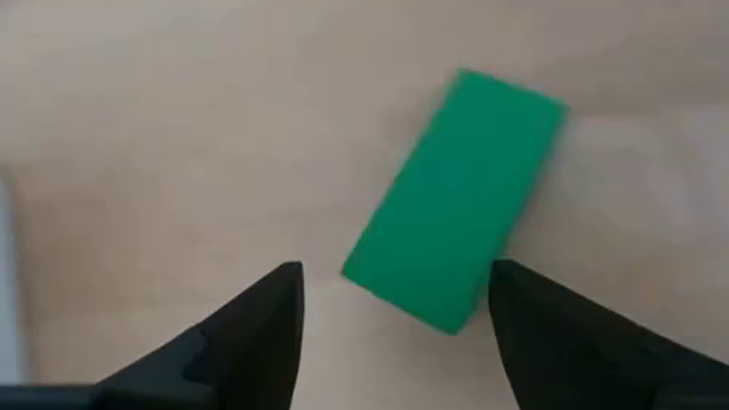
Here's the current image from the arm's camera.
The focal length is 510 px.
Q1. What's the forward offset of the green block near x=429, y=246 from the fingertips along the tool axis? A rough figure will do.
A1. 13 mm

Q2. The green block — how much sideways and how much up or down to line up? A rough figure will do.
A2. right: 10 mm, up: 2 mm

